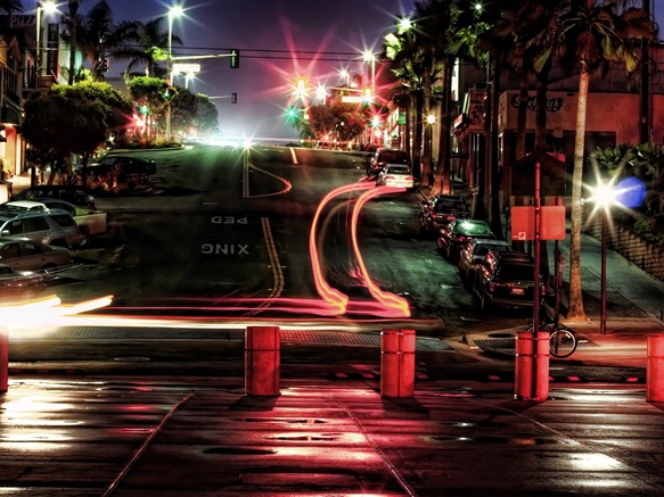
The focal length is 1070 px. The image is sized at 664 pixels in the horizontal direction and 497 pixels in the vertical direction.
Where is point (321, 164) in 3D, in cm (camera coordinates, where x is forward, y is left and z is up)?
(7950, 76, 624)

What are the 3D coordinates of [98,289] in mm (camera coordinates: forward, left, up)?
(33150, 7229, -1270)

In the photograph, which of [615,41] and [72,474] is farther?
[615,41]

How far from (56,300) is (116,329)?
12.6 feet

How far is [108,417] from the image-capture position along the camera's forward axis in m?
12.0

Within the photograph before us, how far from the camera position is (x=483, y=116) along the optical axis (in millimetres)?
62445

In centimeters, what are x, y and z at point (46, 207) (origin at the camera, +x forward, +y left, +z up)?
(4203, 1123, 161)

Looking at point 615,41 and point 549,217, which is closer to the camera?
point 549,217

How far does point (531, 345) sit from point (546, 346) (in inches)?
12.0

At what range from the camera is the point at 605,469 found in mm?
9669

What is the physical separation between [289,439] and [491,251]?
75.3ft

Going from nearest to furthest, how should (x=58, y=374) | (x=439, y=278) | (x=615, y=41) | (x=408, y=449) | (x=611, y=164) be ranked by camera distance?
(x=408, y=449), (x=58, y=374), (x=615, y=41), (x=439, y=278), (x=611, y=164)

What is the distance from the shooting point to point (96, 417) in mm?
11963

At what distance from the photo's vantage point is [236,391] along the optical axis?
1553 cm

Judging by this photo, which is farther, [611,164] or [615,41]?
[611,164]

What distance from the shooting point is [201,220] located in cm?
4954

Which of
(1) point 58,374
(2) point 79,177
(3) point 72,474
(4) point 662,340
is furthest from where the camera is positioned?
(2) point 79,177

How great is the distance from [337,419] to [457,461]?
282 centimetres

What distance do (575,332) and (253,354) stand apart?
16684mm

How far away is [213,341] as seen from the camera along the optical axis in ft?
79.4

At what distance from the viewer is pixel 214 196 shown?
5841cm

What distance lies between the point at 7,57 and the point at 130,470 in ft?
217

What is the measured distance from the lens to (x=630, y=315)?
1263 inches
